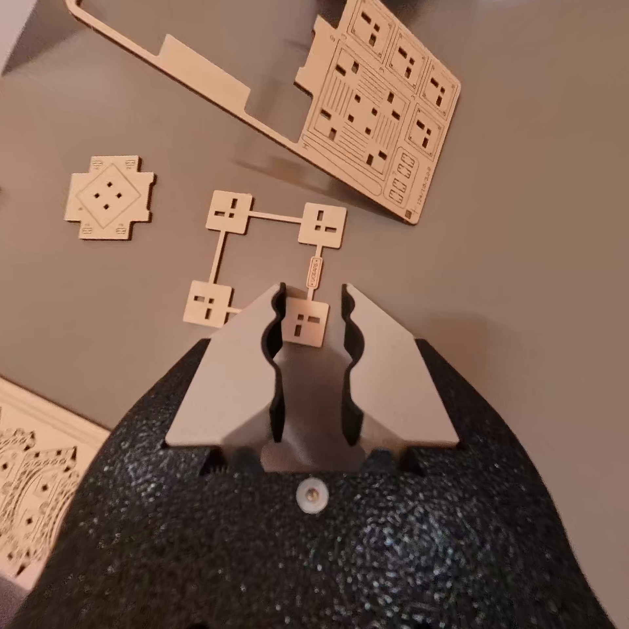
**What's the z-distance of pixel <40, 199> from the camera?
Options: 179 millimeters | 37 millimeters | 81 millimeters | 17 millimeters**
179 millimeters

**Relative to the camera, is pixel <461, 385> nearer than pixel <621, 458>?
Options: Yes | No**
Yes

**Depth of pixel <487, 2> from the viewer?
Options: 284 millimeters | 477 millimeters | 169 millimeters | 800 millimeters**
169 millimeters

